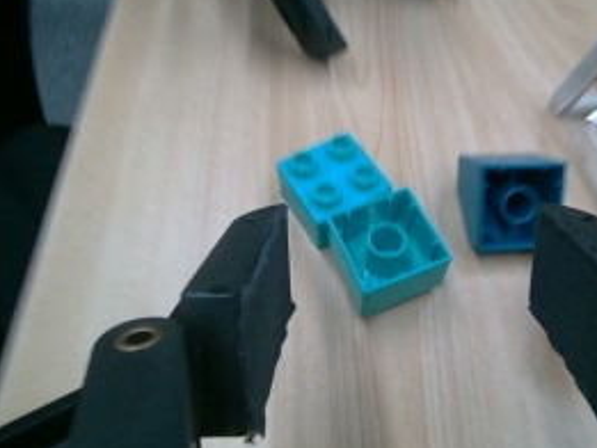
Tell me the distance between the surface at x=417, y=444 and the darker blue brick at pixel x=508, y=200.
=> approx. 9 centimeters
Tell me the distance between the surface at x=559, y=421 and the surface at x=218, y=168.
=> approx. 16 centimeters
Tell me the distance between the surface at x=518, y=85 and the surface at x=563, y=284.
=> approx. 18 centimeters
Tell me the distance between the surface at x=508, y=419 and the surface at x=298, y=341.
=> approx. 7 centimeters
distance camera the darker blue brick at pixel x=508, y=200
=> approx. 18 centimeters
